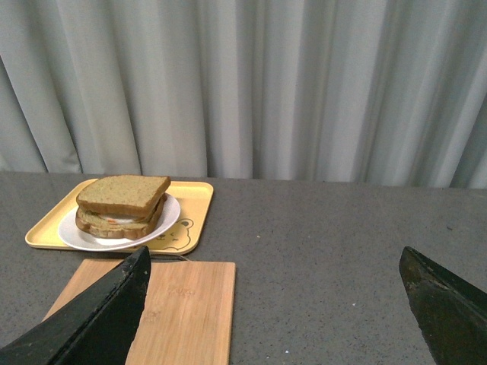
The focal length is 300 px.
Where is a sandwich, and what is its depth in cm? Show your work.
Pixel: (120, 205)
Opposite edges: (79, 205), (163, 208)
Apparent span = sqrt((163 - 79)^2 + (208 - 205)^2) = 84 px
Physical span: about 13.7 cm
Distance = focal length * physical span / apparent span = 300 * 13.7 / 84 = 48.9 cm
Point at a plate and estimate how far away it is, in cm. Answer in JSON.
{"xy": [77, 239], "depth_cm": 49.3}
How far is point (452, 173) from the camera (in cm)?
68.5
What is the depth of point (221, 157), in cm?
72.5
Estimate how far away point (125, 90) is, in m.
0.656
